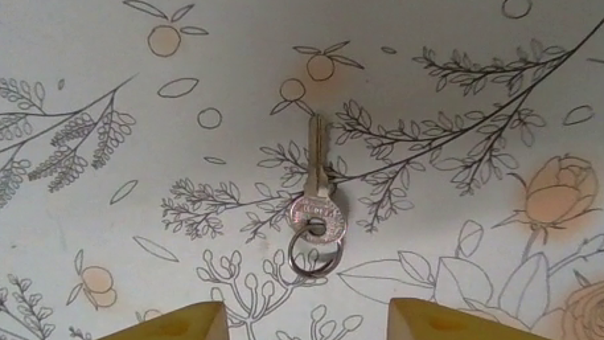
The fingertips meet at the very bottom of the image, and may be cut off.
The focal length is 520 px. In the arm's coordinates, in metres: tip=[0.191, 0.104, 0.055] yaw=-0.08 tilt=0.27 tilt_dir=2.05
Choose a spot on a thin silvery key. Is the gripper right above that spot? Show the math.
Thin silvery key: pixel (315, 208)
Going straight down, the gripper lands at: (331, 230)
Gap right in the image ≈ -0.004 m
Gap up in the image ≈ 0.006 m
Image right, in the arm's axes = (cos(yaw), sin(yaw)) = (cos(-0.08), sin(-0.08)) = (0.997, -0.080)
Image up, in the arm's axes = (-sin(yaw), cos(yaw)) = (0.080, 0.997)
Move = gap right × image right + gap up × image up = -0.004 × (0.997, -0.080) + 0.006 × (0.080, 0.997) = (-0.004, 0.006) m
Target = tip + move = (0.191, 0.104) + (-0.004, 0.006) = (0.187, 0.110) m
Length of the move = √((-0.004)² + 0.006²) = 0.007 m
Lined up (within 0.02 m)? 0.007 < 0.02, so yes
